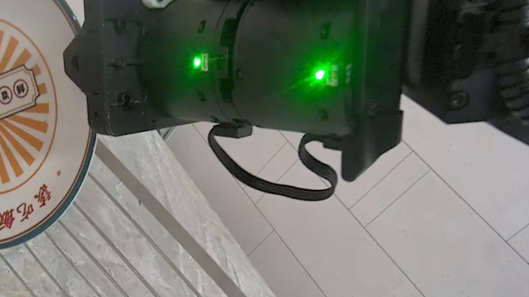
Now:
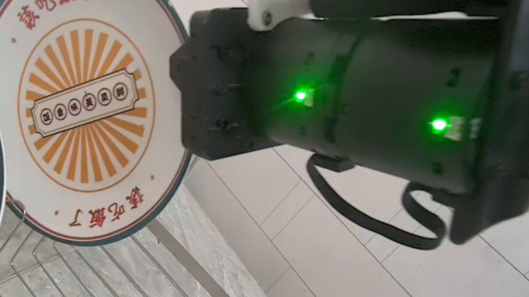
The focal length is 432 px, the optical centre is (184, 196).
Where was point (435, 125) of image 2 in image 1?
moved
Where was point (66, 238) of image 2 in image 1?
moved
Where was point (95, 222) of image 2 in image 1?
moved
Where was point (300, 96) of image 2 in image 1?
moved
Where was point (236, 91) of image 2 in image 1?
moved
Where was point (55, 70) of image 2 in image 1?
moved
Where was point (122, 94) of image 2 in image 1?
moved
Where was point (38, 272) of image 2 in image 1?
hidden
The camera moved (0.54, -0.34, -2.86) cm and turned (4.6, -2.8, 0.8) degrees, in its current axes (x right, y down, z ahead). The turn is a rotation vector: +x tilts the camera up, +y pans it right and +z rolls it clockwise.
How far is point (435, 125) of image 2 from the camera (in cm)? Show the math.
Match in image 1: it moved, so can't triangulate
Depth by eye ≈ 13.9 cm
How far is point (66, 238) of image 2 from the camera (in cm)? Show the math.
Match in image 1: it moved, so can't triangulate
Depth by eye ≈ 34.3 cm
